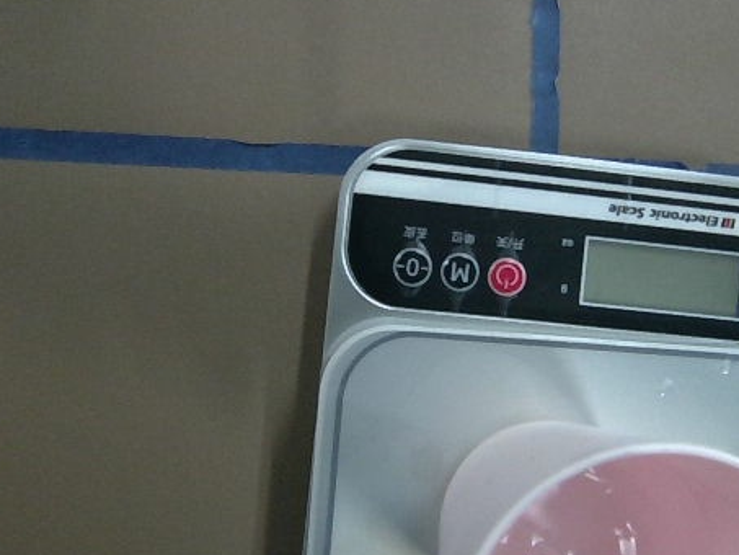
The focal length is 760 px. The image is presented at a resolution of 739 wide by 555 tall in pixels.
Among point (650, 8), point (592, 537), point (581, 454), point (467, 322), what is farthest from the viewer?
point (650, 8)

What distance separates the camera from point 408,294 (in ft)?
0.753

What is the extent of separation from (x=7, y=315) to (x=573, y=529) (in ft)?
0.594

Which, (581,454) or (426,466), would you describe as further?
(426,466)

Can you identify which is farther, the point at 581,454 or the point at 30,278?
the point at 30,278

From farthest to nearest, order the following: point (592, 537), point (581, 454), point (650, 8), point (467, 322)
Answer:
point (650, 8)
point (467, 322)
point (592, 537)
point (581, 454)

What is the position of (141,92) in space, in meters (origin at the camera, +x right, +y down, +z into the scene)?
(-0.072, -0.059, 0.244)

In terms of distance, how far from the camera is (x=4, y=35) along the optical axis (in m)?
0.242

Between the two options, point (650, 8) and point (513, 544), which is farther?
point (650, 8)

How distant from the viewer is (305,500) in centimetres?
24.6

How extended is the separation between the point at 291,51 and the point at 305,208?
0.166 ft

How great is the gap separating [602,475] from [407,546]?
0.193ft

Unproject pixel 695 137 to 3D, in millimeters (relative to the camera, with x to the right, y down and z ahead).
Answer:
(111, -47, 251)

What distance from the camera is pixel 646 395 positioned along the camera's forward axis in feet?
0.715

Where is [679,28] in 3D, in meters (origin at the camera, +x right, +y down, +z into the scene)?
(0.105, -0.085, 0.251)

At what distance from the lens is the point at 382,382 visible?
217 millimetres

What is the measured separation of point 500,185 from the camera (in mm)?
230

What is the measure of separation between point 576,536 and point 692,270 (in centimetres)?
8.9

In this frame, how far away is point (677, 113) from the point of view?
251mm

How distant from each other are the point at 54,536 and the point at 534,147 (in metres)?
0.196

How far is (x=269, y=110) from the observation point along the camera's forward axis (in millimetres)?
246

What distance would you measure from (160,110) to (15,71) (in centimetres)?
4.6

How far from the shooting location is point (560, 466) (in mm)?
140
